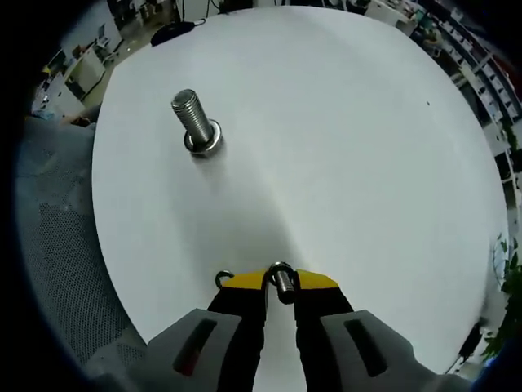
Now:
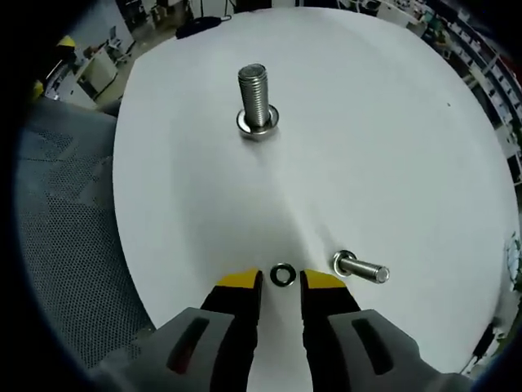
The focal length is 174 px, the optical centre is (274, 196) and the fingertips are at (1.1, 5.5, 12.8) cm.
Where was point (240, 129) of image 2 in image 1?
[186, 147]
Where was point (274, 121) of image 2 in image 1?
[215, 138]
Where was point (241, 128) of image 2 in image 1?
[188, 147]
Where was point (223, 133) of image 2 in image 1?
[180, 148]
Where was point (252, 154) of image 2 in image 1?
[202, 170]
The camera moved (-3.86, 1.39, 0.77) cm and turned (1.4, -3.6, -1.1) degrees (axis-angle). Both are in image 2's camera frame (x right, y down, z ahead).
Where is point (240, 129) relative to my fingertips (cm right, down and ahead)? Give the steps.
In image 1: (186, 147)
Lens distortion: too large to triangulate
Estimated depth ≈ 13.5 cm
Right of the camera ≈ -2.8 cm
Down from the camera ≈ -5.6 cm
From the fingertips = (right, down, depth) - fingertips = (-2.8, -5.6, 13.5) - (1.1, 5.5, 12.8) = (-3.9, -11.1, 0.7) cm
Between the fingers? no
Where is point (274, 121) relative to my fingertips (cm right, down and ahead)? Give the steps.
In image 1: (215, 138)
Lens distortion: too large to triangulate
Estimated depth ≈ 13.6 cm
Right of the camera ≈ 0.0 cm
Down from the camera ≈ -6.3 cm
From the fingertips = (right, down, depth) - fingertips = (0.0, -6.3, 13.6) - (1.1, 5.5, 12.8) = (-1.1, -11.8, 0.8) cm
Between the fingers? no
